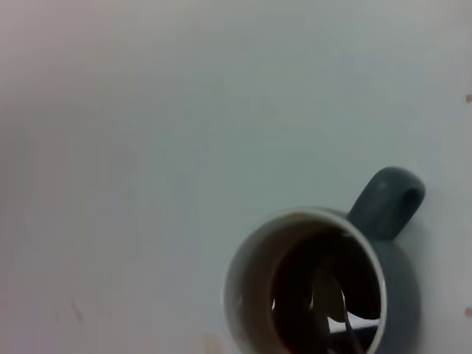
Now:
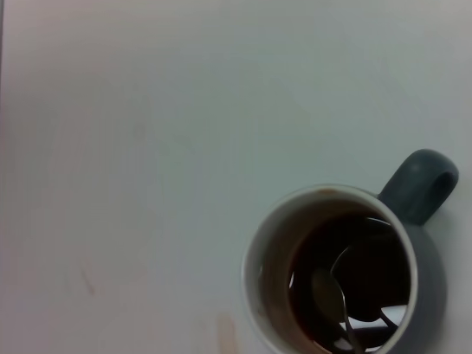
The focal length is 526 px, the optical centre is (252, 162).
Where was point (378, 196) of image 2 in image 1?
[347, 216]
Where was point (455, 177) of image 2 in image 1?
[422, 191]
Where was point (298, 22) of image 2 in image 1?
[265, 46]
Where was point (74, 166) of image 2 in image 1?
[56, 198]
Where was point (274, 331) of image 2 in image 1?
out of view
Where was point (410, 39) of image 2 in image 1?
[373, 57]
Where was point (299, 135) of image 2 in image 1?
[273, 156]
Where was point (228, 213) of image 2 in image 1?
[209, 236]
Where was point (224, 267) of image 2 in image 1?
[208, 290]
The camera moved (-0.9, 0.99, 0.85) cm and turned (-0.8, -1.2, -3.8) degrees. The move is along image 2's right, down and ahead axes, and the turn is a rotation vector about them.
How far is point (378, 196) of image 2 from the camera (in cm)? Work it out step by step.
In image 1: (347, 216)
Lens distortion: small
Corrected for the turn = (347, 216) rotated by (0.8, 1.2, 3.8) degrees = (355, 215)
Parallax in x = 355 - 378 = -23 px
Pixels from centre = 355 - 252 = 103 px
Depth = (focal length * move right - pixels from centre * move ahead) / parallax = (526 * (-0.9) - 103 * 0.85) / (-23) = (-473.4 - 87.55) / (-23) = -560.95 / (-23) = 24.4 cm
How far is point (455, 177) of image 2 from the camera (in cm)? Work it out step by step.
In image 1: (422, 191)
Lens distortion: small
Corrected for the turn = (422, 191) rotated by (0.8, 1.2, 3.8) degrees = (432, 195)
Parallax in x = 432 - 455 = -23 px
Pixels from centre = 432 - 252 = 180 px
Depth = (focal length * move right - pixels from centre * move ahead) / parallax = (526 * (-0.9) - 180 * 0.85) / (-23) = (-473.4 - 153) / (-23) = -626.4 / (-23) = 27.2 cm
